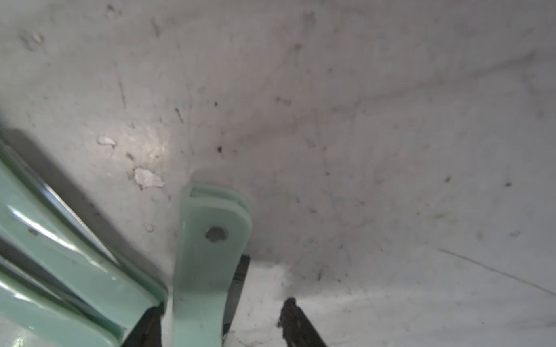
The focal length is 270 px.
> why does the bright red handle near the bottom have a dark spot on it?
handle is pale green, not red
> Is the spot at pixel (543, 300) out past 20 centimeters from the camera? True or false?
false
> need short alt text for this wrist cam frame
Pale green handles on a scuffed grey surface
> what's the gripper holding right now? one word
nothing
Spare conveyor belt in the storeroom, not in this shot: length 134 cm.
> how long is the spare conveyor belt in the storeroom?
The spare conveyor belt is 134 cm long.
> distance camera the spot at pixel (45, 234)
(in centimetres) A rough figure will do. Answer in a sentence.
From the look of it, the spot at pixel (45, 234) is 7 centimeters from the camera.
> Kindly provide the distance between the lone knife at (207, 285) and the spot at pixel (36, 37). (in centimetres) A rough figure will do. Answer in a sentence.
The distance separating the lone knife at (207, 285) and the spot at pixel (36, 37) is roughly 8 centimeters.
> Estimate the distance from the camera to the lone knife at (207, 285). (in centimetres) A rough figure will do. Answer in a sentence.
The estimated depth of the lone knife at (207, 285) from the camera is 9 centimeters.
